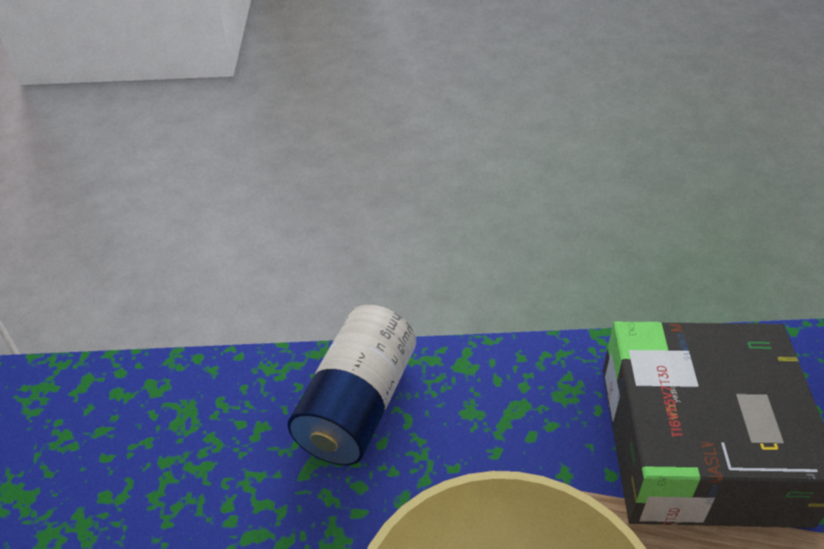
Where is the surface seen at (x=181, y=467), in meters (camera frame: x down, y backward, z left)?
(0.079, -0.326, 0.095)

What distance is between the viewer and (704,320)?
1.473m

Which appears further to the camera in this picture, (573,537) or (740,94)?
(740,94)

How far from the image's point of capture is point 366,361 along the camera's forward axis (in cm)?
32.2

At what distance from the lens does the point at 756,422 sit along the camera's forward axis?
0.294m

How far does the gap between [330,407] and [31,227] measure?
1.614m

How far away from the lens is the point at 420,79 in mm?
2101

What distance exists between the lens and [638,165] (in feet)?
5.946

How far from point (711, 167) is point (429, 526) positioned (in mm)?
1696

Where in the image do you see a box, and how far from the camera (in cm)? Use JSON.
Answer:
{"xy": [714, 425], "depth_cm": 29.3}

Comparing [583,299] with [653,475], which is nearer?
[653,475]

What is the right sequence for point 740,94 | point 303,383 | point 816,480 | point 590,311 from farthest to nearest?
point 740,94 > point 590,311 > point 303,383 > point 816,480

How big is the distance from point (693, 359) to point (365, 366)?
0.429 ft

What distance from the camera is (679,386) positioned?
0.307m

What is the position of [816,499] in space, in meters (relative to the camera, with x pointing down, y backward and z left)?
(0.081, -0.285, -0.145)

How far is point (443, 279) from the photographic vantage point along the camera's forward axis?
1.566m

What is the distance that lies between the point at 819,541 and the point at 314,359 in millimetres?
217

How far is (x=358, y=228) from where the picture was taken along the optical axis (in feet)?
5.511
